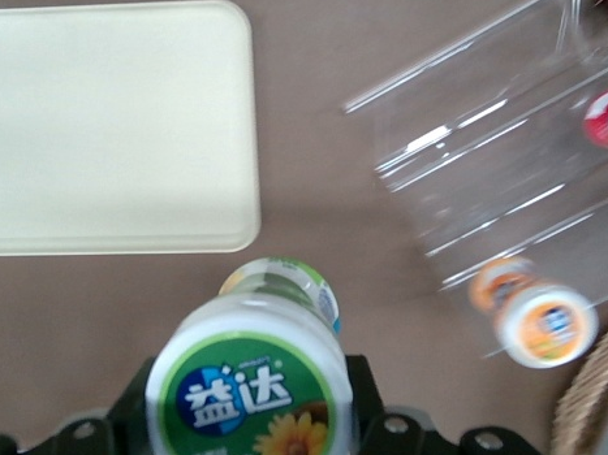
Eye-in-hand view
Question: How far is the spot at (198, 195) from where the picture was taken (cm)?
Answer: 55.1 cm, roughly.

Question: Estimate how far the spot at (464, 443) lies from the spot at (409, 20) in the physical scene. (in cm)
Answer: Around 47.9 cm.

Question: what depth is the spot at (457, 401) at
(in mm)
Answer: Estimated at 611 mm.

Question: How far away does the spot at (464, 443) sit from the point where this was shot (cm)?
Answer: About 10.5 cm from the camera.

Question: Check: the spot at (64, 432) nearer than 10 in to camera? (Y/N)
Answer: Y.

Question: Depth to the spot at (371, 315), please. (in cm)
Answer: The camera is 58.6 cm from the spot at (371, 315).

